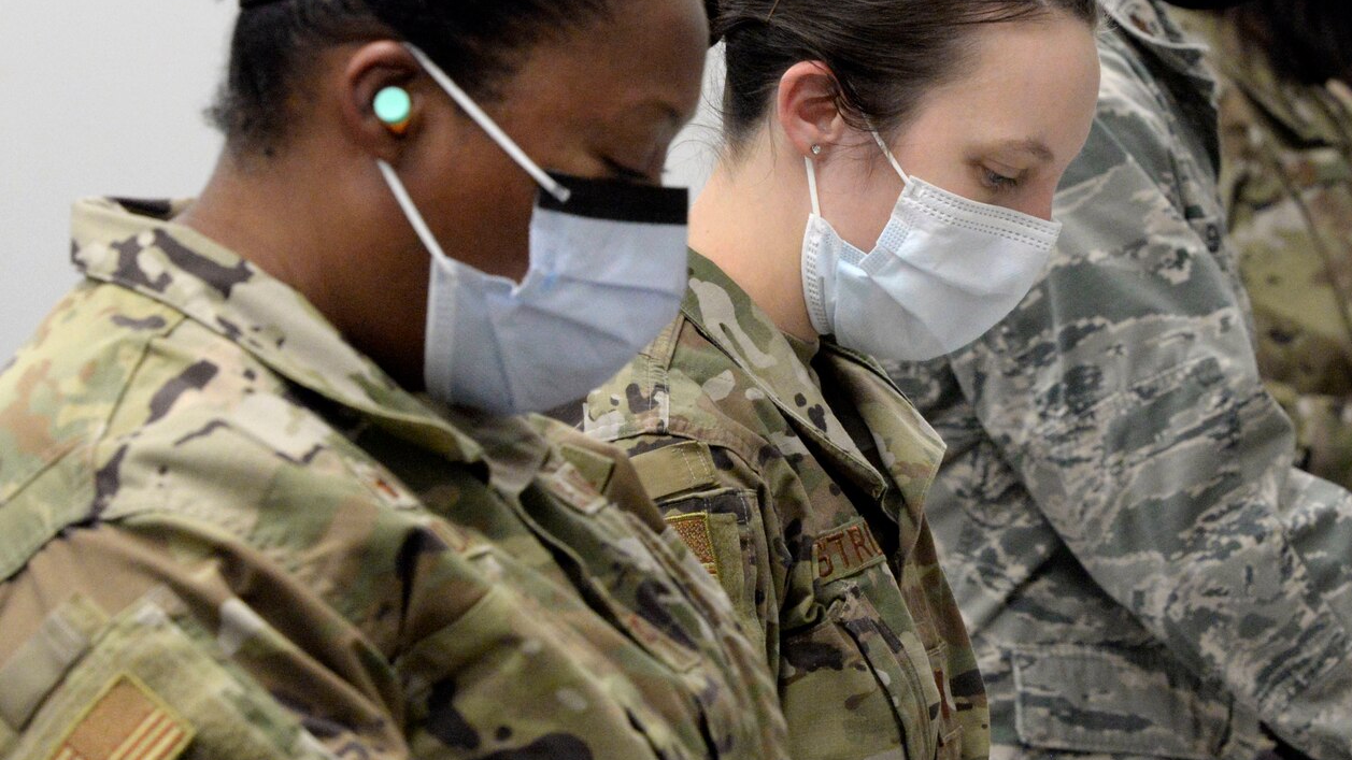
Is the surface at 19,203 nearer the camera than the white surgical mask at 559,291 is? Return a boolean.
False

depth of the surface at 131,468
Approximately 125 centimeters

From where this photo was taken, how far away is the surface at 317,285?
Approximately 133 centimeters

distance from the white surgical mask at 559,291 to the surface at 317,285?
Approximately 9 centimeters

